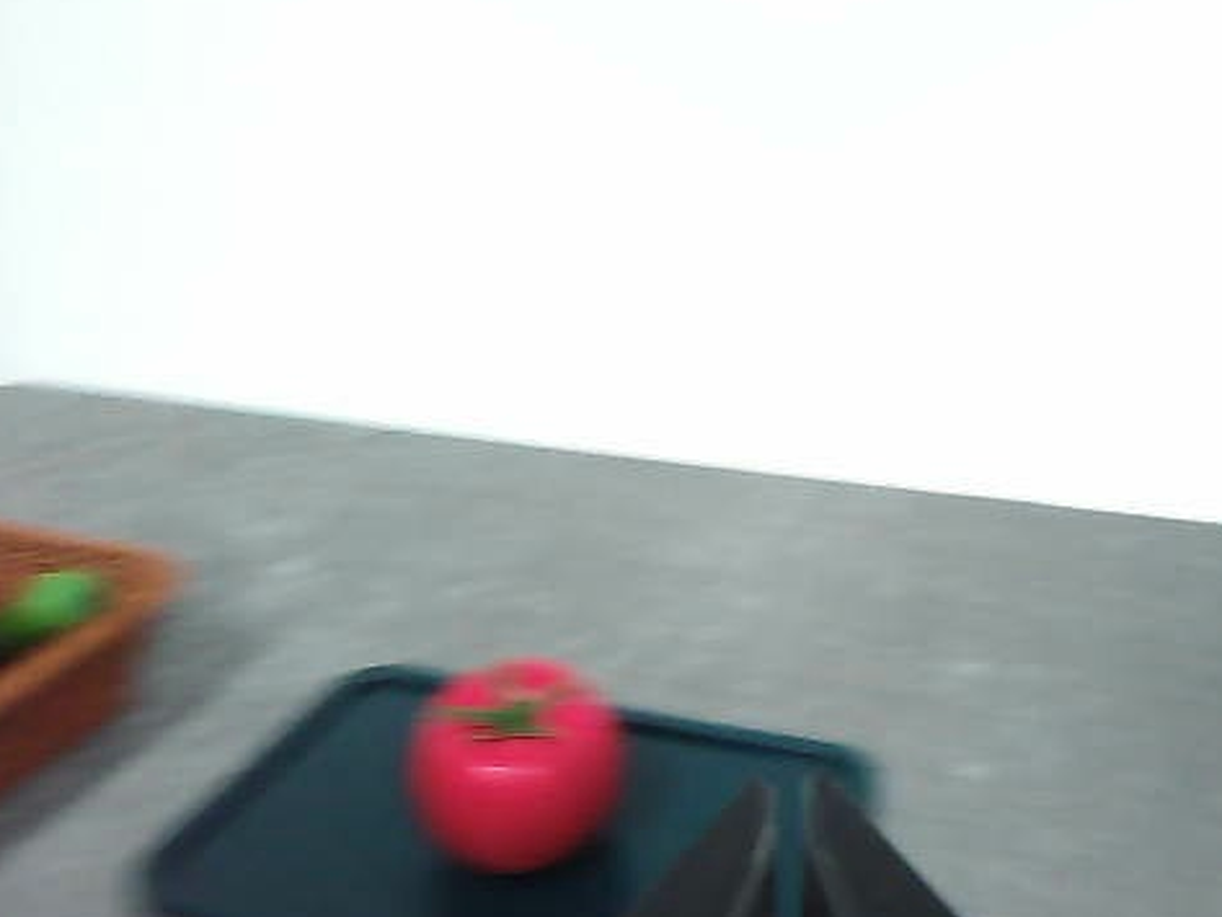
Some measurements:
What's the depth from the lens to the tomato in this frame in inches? Around 16.8 inches.
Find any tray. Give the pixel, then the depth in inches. 300,866, 18.2 inches
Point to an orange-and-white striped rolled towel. Not in view.
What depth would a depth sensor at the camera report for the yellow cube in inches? No yellow cube in view.
